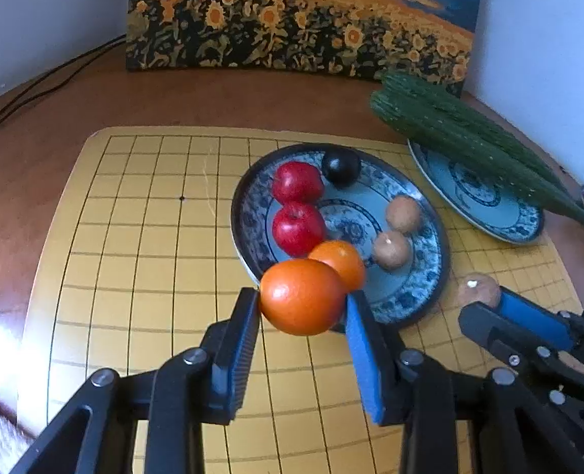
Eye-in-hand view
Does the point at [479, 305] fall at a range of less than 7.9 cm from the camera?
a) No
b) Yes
a) No
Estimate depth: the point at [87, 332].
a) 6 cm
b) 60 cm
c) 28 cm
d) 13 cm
d) 13 cm
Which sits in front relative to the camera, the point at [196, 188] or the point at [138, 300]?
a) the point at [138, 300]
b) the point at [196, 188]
a) the point at [138, 300]
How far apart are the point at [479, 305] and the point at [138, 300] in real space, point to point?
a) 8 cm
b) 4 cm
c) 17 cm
c) 17 cm
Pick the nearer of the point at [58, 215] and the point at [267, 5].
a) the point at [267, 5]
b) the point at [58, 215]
b) the point at [58, 215]
